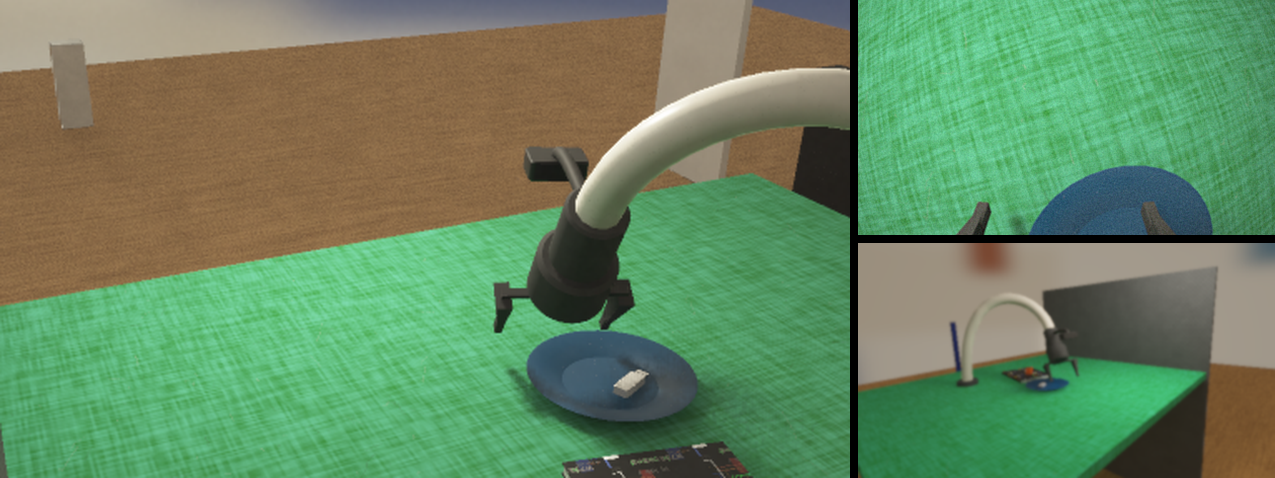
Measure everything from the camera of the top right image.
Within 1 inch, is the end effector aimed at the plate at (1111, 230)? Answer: nope
